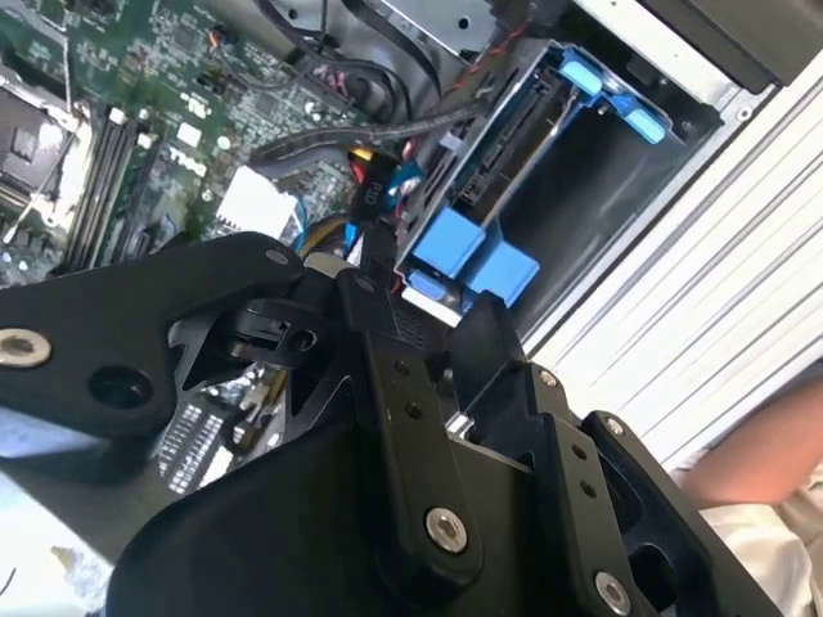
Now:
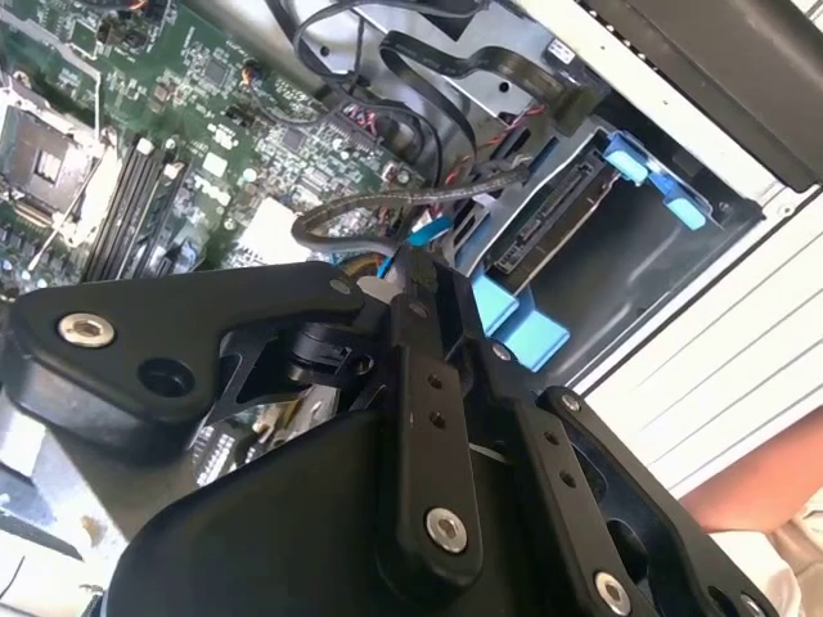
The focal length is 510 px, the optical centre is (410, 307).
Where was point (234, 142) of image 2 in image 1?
[207, 110]
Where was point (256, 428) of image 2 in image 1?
[243, 407]
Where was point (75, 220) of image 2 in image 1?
[53, 198]
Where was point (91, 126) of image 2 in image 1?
[63, 99]
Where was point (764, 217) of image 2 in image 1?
[722, 123]
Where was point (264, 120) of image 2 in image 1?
[236, 86]
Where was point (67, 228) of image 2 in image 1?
[45, 206]
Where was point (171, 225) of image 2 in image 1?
[149, 199]
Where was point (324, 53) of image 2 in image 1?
[293, 16]
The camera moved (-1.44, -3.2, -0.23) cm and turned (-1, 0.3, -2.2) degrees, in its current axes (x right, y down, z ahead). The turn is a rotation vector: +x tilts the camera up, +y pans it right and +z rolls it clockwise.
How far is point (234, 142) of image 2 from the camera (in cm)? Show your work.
In image 1: (207, 110)
Lens distortion: small
With the camera's turn undone = (207, 110) rotated by (1, -0.3, 2.2) degrees = (210, 91)
Parallax in y = 91 - 142 = -51 px
Pixels from centre = 91 - 307 = -216 px
Depth = (focal length · move down - pixels from centre · move ahead) / parallax = (510 · (-3.2) - (-216) · (-0.23)) / (-51) = (-1632 - 49.68) / (-51) = -1681.68 / (-51) = 33.0 cm
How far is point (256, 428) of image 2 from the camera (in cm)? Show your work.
In image 1: (243, 407)
Lens distortion: small
With the camera's turn undone = (243, 407) rotated by (1, -0.3, 2.2) degrees = (237, 391)
Parallax in y = 391 - 428 = -37 px
Pixels from centre = 391 - 307 = 84 px
Depth = (focal length · move down - pixels from centre · move ahead) / parallax = (510 · (-3.2) - 84 · (-0.23)) / (-37) = (-1632 - (-19.32)) / (-37) = -1612.68 / (-37) = 43.6 cm
